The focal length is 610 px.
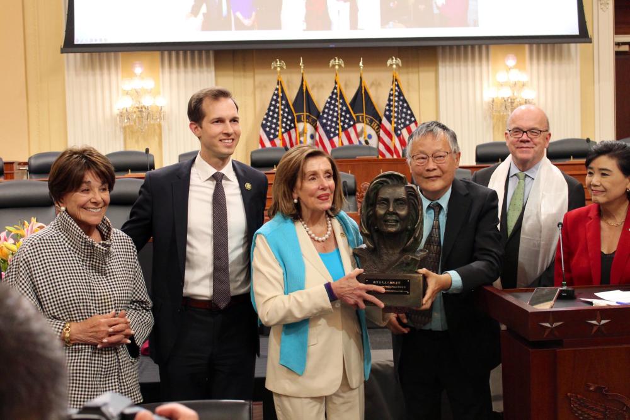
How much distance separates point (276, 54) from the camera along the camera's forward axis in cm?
922

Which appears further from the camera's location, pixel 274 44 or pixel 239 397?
pixel 274 44

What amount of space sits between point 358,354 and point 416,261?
0.36 m

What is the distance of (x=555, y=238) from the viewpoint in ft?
8.45

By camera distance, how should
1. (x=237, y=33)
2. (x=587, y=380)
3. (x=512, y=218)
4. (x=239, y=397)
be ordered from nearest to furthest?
1. (x=587, y=380)
2. (x=239, y=397)
3. (x=512, y=218)
4. (x=237, y=33)

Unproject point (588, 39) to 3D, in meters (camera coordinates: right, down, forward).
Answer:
(3.88, -2.41, 8.70)

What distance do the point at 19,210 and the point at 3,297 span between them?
3.87 m

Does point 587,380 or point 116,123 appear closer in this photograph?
point 587,380

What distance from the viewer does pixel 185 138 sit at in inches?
364

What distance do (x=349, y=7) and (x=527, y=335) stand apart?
765cm

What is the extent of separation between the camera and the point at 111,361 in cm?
184

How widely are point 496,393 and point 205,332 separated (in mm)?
1403

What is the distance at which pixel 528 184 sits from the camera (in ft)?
9.04

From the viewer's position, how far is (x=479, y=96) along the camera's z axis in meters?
9.34

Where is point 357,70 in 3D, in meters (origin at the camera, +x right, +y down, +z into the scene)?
(0.65, -2.12, 9.31)

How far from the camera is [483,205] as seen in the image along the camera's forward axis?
207 cm

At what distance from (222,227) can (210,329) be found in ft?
1.16

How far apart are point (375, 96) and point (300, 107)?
47.6 inches

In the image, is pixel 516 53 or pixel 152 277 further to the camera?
pixel 516 53

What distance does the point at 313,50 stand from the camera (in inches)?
363

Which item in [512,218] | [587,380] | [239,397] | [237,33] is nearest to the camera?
[587,380]

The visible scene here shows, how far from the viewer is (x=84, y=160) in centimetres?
188

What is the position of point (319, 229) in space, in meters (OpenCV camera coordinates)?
(0.02, 0.06, 1.98)
